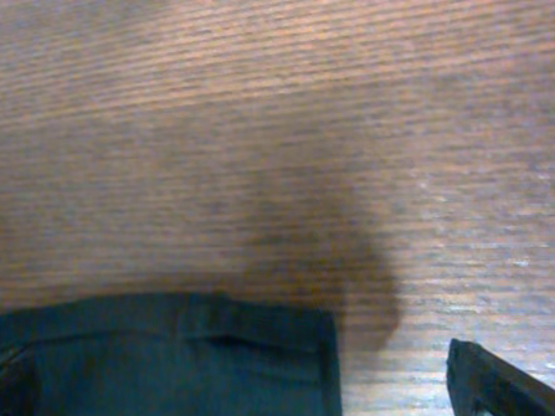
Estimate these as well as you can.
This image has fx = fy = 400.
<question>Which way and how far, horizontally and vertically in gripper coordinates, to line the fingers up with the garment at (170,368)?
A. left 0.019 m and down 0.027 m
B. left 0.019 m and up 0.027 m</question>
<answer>A. left 0.019 m and down 0.027 m</answer>
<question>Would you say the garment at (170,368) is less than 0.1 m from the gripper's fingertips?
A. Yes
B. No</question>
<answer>A. Yes</answer>
